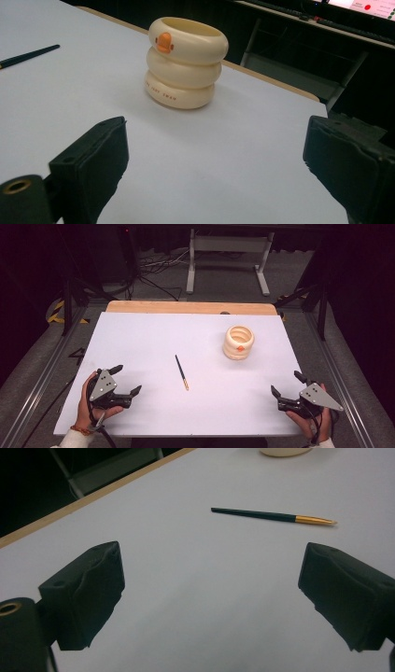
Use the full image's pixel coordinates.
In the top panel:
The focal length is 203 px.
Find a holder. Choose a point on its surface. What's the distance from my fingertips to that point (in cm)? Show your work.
Where the fingertips would meet: at (213, 124), depth ~ 11.2 cm
Holder: at (186, 61), depth ~ 23.3 cm
Forward = object depth - fingertip depth = 23.3 - 11.2 = 12.1 cm
Right of the fingertips ~ -2.2 cm
Down from the fingertips ~ -6.5 cm
Total distance = sqrt(forward**2 + right**2 + down**2) = sqrt(12.1**2 + (-2.2)**2 + (-6.5)**2) = 13.9 cm
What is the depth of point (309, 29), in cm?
99.4
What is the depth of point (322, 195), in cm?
20.9
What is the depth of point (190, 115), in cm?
27.4
